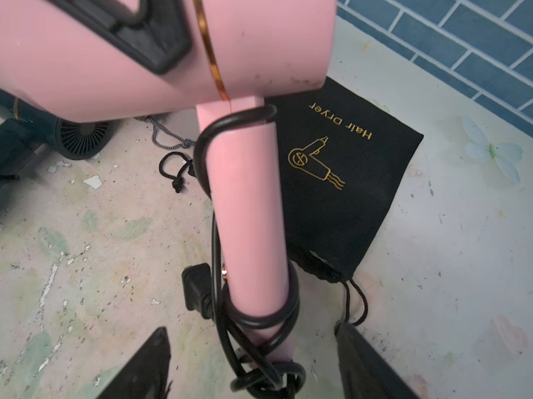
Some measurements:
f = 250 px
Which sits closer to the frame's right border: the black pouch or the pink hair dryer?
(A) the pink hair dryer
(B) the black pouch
(B) the black pouch

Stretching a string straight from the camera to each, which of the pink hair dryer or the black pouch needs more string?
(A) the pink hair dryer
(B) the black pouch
(B) the black pouch

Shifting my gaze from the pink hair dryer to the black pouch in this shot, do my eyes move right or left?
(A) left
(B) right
(B) right

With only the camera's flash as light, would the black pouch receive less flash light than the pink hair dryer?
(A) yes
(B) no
(A) yes

